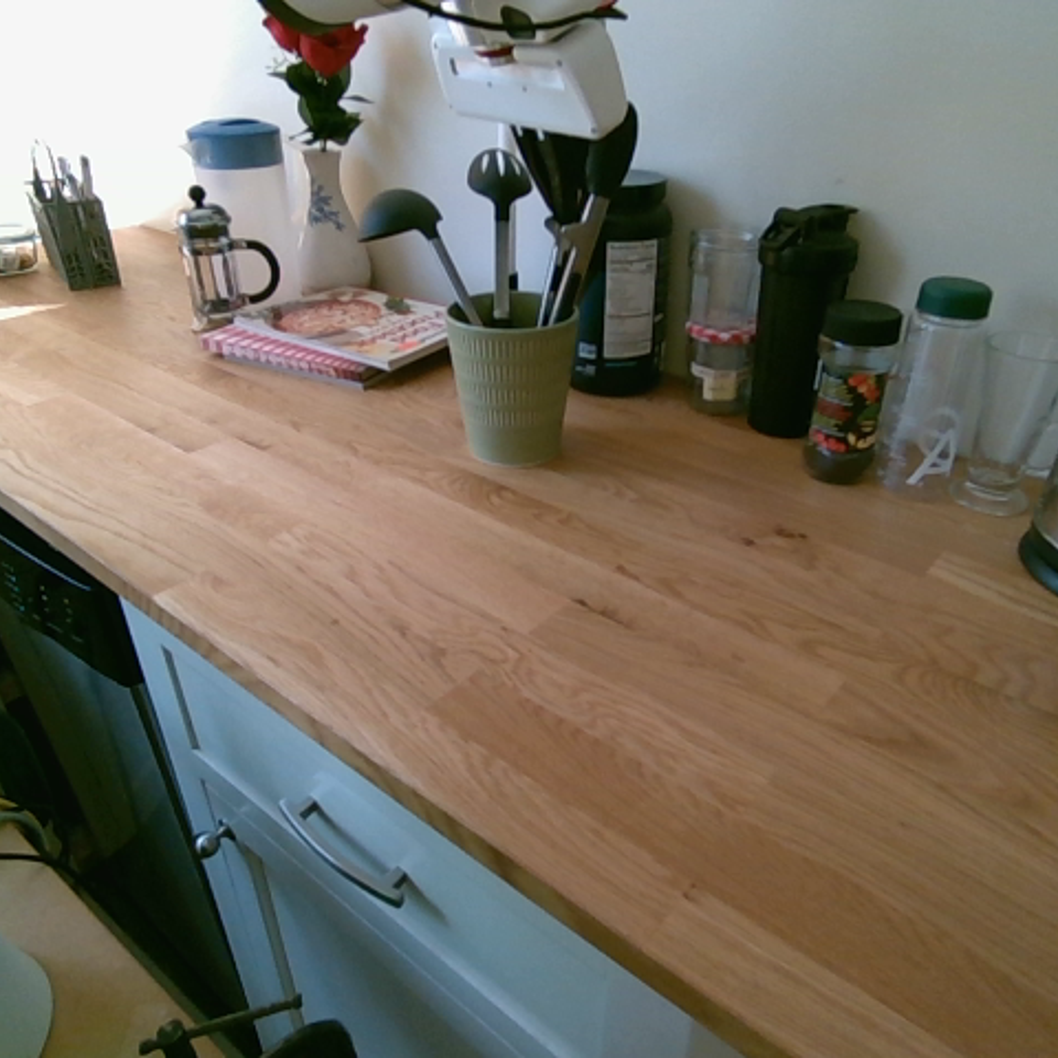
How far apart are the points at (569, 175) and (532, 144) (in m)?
0.043
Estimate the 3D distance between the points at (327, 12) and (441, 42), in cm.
16.0
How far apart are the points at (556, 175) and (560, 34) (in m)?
0.142
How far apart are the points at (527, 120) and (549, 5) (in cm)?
11.4
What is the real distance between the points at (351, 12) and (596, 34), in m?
0.177
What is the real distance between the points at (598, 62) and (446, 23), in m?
0.175
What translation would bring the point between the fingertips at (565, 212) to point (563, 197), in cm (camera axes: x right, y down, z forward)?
-0.2, -0.5, -2.4
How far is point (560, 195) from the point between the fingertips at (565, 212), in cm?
2.8
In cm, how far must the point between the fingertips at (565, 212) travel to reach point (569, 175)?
3.9
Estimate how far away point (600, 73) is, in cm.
65.5
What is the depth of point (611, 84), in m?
0.664
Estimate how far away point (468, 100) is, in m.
0.774
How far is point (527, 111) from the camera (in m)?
0.722
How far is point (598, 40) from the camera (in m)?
0.647
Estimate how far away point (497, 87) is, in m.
0.731
